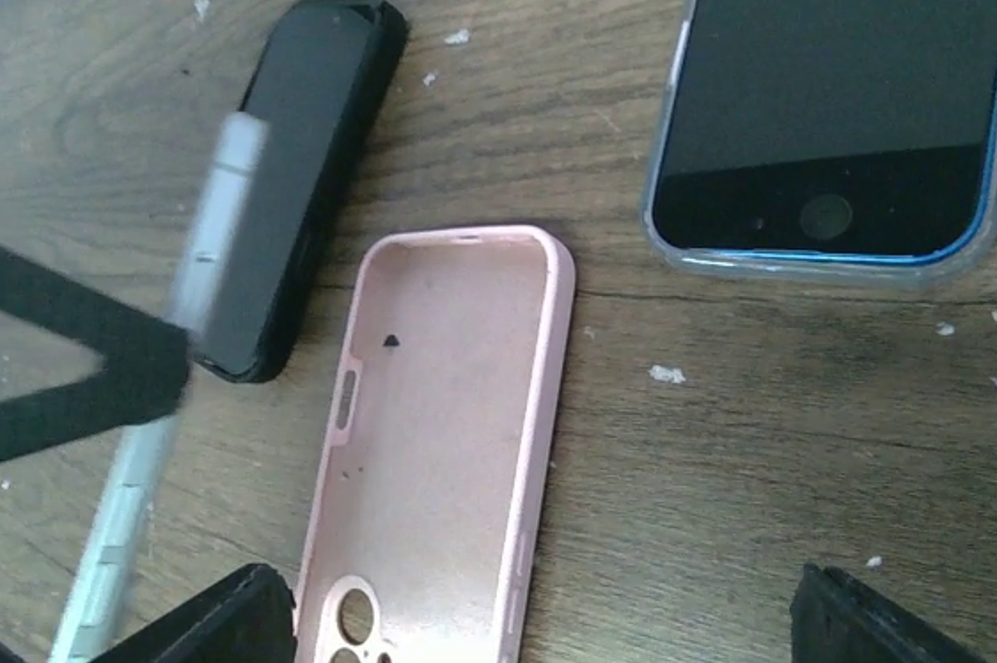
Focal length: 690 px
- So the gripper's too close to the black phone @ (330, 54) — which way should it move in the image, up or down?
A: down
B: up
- A
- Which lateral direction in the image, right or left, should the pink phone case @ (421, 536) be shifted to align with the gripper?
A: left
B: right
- B
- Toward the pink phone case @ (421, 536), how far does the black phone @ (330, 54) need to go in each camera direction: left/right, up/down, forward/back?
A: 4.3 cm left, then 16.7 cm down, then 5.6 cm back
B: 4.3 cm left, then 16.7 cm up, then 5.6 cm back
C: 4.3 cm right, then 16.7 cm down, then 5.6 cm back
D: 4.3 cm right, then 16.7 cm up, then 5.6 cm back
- C
